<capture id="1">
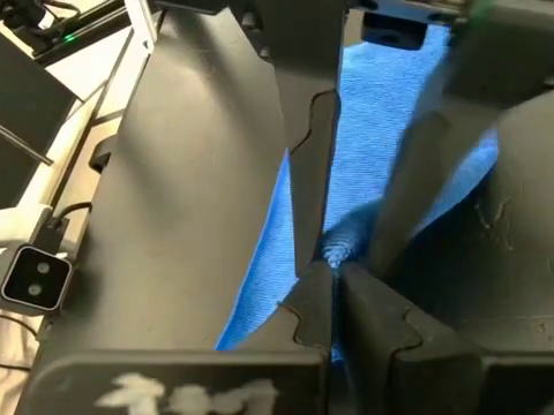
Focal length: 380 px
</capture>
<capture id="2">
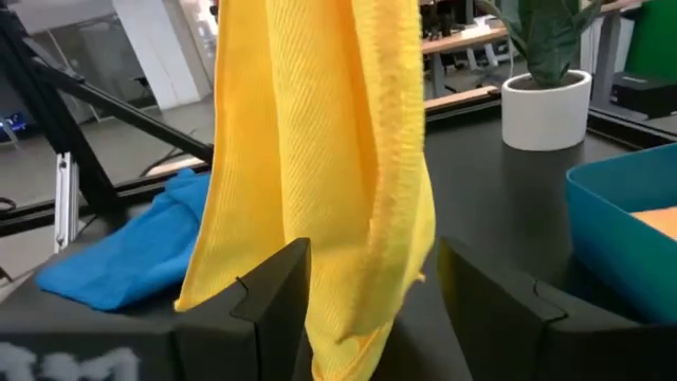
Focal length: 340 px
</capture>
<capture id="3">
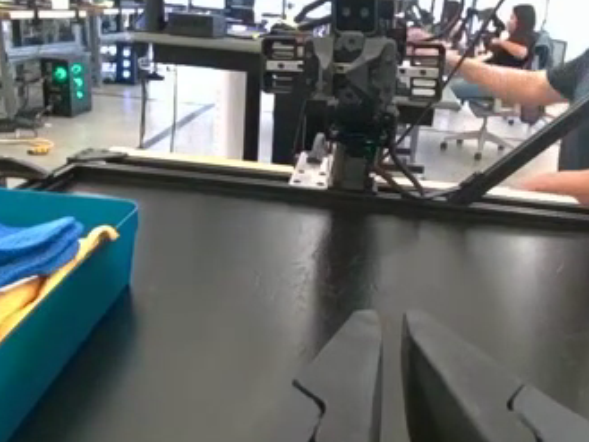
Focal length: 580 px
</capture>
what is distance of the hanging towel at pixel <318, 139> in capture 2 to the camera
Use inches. 4.7
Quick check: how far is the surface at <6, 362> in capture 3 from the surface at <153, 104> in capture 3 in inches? 196.9
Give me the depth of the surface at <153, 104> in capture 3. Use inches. 200.3
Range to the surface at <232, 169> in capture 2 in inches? 5.9
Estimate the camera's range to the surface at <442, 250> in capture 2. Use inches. 4.0
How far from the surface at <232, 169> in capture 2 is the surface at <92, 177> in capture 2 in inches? 19.7
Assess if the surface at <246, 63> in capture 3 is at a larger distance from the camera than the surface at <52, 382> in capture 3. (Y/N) Y.
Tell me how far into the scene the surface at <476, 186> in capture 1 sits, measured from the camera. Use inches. 7.8
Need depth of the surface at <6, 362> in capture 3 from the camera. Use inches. 12.3
